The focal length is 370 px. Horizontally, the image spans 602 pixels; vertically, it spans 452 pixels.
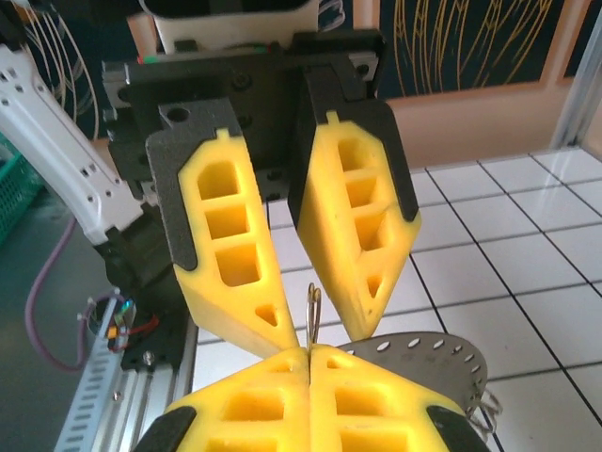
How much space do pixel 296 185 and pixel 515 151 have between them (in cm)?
78.6

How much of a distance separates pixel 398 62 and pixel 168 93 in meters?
0.623

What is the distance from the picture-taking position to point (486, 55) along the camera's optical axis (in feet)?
2.128

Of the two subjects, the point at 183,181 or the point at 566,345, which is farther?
the point at 566,345

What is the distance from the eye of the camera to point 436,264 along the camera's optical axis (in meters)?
0.517

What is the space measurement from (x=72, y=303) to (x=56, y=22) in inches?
16.67

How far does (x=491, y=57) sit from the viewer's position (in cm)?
65.3

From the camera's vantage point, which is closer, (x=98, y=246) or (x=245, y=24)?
(x=245, y=24)

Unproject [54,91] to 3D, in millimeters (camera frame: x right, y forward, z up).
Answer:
(-414, 618, 232)

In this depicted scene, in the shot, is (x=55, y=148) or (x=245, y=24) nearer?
(x=245, y=24)

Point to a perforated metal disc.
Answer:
(433, 353)

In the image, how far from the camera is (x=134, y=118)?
116 millimetres

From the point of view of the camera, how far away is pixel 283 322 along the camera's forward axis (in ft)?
0.314

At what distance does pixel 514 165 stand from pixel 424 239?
0.273 metres

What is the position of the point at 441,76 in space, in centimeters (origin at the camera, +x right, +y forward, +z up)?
(25.4, 66.6, 27.6)

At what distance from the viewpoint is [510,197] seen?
0.611 m

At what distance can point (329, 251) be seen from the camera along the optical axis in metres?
0.120

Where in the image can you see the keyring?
(312, 309)

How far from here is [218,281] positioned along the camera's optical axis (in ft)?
0.310
